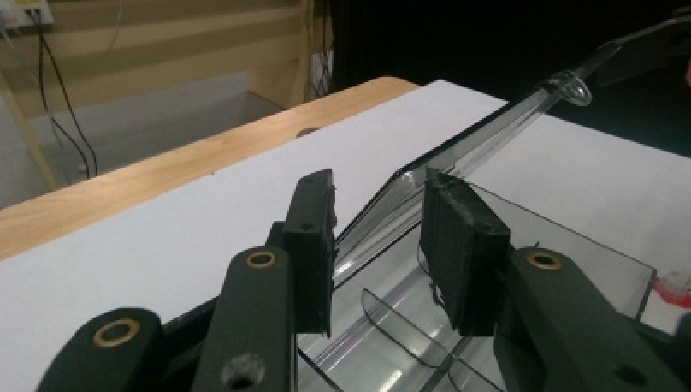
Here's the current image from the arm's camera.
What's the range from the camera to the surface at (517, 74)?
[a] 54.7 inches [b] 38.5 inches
b
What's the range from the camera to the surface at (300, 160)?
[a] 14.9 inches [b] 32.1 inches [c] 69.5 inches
a
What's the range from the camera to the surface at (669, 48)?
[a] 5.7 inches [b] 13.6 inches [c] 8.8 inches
c
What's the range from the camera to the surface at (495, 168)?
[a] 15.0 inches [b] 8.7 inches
a
